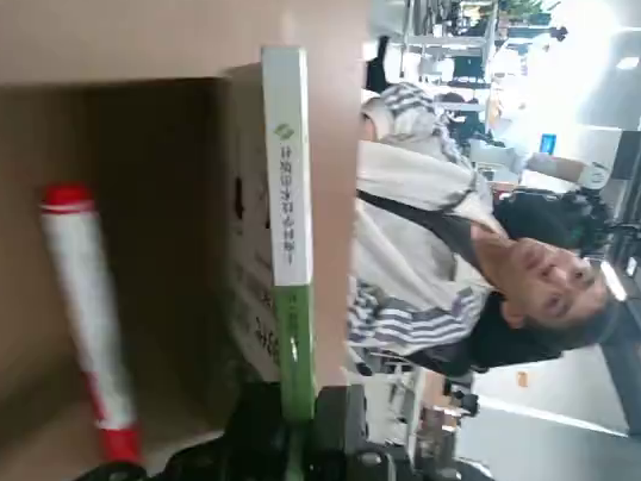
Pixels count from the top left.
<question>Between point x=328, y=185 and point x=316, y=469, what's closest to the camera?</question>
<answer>Point x=316, y=469</answer>
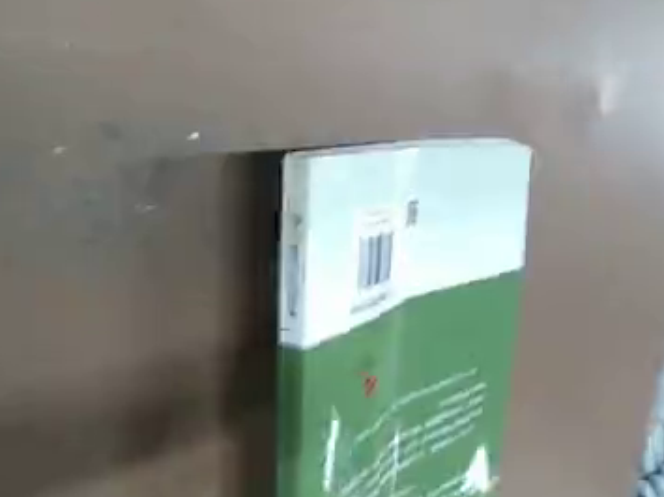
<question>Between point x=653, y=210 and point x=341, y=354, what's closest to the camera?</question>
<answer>Point x=341, y=354</answer>
